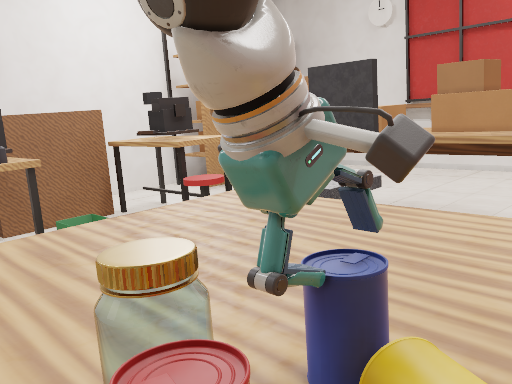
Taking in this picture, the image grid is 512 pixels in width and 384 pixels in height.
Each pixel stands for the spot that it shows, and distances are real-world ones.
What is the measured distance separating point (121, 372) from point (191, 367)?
0.04 metres

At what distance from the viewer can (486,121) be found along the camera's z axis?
3327 millimetres

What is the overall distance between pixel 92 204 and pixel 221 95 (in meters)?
5.16

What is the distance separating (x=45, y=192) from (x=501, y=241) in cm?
475.3

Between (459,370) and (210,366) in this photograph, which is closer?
(210,366)

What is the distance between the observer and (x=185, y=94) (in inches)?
288.11

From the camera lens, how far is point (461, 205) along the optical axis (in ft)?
14.82

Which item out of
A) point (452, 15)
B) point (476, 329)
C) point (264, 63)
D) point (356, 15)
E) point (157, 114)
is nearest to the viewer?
point (264, 63)

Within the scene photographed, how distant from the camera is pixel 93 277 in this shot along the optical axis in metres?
0.69

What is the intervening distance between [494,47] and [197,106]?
3.99 m

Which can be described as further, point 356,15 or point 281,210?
point 356,15

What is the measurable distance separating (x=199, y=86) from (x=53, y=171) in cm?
496.9

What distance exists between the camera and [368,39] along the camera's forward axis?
7.28 meters

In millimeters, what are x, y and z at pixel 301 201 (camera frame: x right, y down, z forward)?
(29, 6, 300)

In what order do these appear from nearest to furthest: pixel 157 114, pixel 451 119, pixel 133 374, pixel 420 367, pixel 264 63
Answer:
pixel 133 374, pixel 264 63, pixel 420 367, pixel 451 119, pixel 157 114

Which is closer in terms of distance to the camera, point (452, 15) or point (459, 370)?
point (459, 370)

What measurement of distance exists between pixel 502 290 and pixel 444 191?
5.01 m

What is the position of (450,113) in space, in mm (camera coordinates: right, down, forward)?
(1426, -576, 3498)

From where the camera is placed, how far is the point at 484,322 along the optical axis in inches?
18.42

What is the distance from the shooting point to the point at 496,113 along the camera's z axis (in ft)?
10.73

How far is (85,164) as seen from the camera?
5035 mm

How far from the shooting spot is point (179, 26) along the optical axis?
0.822 ft

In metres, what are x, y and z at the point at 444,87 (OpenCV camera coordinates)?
(1.406, -0.779, 3.557)
